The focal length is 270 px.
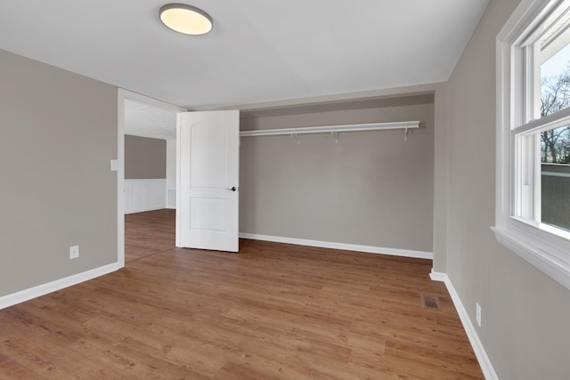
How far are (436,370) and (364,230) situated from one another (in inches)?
99.4

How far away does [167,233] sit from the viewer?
526 cm

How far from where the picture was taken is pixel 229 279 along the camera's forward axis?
9.83 ft

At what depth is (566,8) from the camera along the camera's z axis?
1.01m

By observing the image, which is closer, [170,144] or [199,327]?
[199,327]

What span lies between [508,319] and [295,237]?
10.9 ft

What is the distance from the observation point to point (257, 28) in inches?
76.2

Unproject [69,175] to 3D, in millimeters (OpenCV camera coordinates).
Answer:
(-2204, -146, 2789)

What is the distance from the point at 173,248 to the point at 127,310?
6.36 feet

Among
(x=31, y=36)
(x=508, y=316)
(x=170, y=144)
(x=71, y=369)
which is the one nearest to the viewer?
(x=508, y=316)

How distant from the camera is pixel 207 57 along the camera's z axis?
241 centimetres

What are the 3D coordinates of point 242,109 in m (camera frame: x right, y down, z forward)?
(-0.63, -1.19, 4.05)

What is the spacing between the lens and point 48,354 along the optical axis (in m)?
1.75

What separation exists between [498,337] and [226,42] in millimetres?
2605

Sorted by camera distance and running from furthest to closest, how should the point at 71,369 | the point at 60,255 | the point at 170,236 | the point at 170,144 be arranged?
the point at 170,144, the point at 170,236, the point at 60,255, the point at 71,369

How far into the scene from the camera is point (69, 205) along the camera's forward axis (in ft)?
9.21

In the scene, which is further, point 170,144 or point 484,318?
point 170,144

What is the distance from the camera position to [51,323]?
210 cm

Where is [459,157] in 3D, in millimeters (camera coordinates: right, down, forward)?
(1535, -283, 2398)

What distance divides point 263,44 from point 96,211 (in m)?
2.56

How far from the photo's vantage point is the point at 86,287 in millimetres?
2789

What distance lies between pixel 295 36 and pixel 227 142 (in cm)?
214
